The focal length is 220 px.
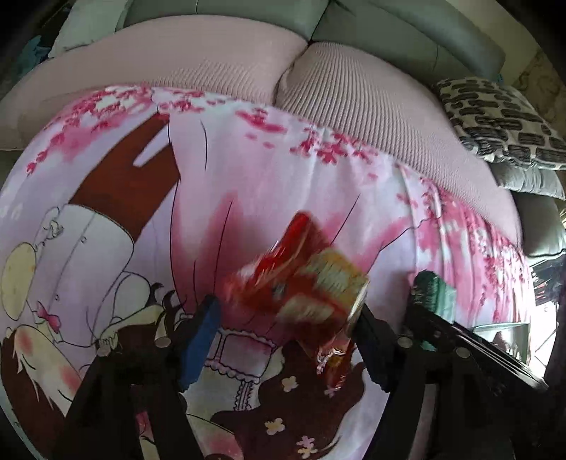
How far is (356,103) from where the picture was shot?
0.250 meters

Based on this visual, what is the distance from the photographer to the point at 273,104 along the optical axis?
10.28 inches

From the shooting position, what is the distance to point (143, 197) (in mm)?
119

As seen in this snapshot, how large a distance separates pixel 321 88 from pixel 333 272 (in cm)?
29.3

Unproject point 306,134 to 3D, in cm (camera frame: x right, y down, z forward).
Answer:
(2.3, -10.3, 18.6)

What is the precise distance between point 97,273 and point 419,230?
25.9 centimetres

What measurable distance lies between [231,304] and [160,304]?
0.042 meters

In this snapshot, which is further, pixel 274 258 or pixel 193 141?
pixel 193 141

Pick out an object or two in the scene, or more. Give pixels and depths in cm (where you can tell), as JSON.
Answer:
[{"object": "pink-covered sofa", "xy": [212, 81], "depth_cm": 21.6}, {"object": "patterned cushion", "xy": [495, 120]}]

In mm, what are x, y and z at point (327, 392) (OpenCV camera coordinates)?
(28, 94, 111)

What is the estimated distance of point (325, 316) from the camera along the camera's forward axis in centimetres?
8.9

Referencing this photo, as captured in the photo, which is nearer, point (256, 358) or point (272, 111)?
point (256, 358)

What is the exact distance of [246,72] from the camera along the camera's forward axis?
244 mm

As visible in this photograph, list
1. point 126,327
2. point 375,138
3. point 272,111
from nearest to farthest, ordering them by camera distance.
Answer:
point 126,327
point 272,111
point 375,138

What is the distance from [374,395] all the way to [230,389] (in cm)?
9.9

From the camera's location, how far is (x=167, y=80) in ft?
0.651

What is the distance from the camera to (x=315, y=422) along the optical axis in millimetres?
102

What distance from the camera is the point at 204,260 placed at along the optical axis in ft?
0.392
